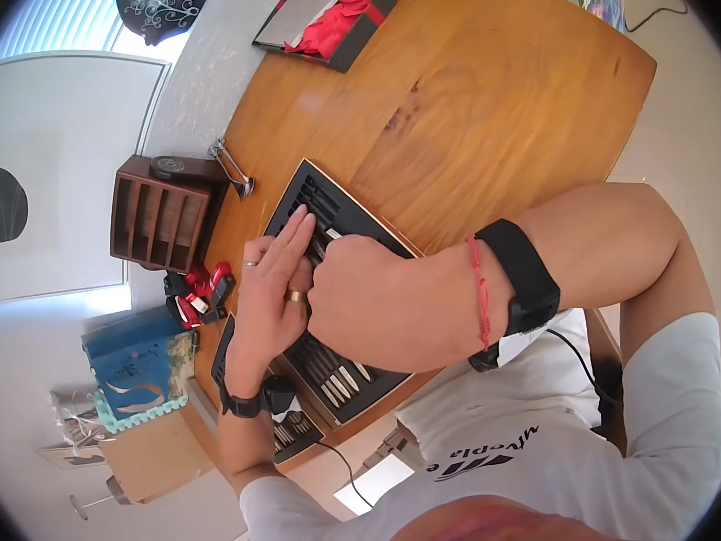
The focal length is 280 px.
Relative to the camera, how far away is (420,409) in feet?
1.537

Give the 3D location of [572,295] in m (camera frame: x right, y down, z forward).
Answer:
(0.119, 0.014, 0.122)

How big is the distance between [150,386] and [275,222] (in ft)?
1.710

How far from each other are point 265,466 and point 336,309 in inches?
12.77

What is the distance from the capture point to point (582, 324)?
1.118 feet

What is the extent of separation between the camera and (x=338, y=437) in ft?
1.150

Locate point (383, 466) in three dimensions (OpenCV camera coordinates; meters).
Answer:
(0.059, 0.498, 0.572)

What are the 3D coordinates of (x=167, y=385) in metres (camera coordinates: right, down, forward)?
(-0.511, 0.306, 0.552)

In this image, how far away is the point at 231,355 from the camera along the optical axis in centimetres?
28.6

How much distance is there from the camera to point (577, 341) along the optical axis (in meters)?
0.319

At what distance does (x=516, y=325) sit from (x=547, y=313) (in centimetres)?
2.1

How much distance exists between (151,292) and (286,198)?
48.2 cm

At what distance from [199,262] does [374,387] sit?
40.6 cm

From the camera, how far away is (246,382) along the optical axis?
276 mm

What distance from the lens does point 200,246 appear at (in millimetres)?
464

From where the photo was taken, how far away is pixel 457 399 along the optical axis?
40.9 centimetres

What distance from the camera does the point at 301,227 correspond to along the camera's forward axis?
0.282 meters
